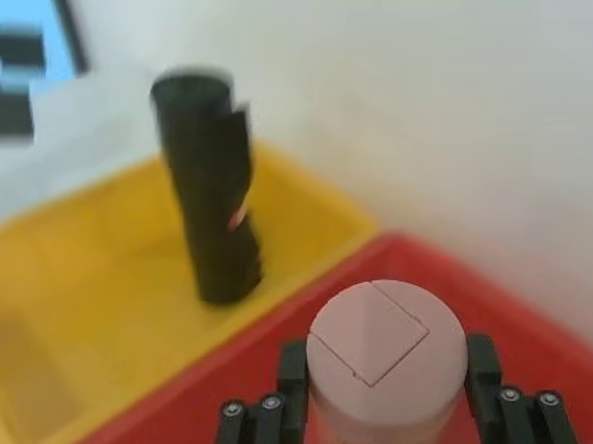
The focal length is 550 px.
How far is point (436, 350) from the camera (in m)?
0.16
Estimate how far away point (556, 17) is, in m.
0.30
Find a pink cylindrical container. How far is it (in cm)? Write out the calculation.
Position in the image: (386, 344)
Edges: (311, 380), (465, 370)
Size in the image = sqrt((465 - 311)^2 + (380 - 370)^2) = 154 px
Real size: about 4.4 cm
Depth = focal length * real size / size in the image = 550 * 4.4 / 154 = 15.7 cm
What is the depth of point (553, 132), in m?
0.33
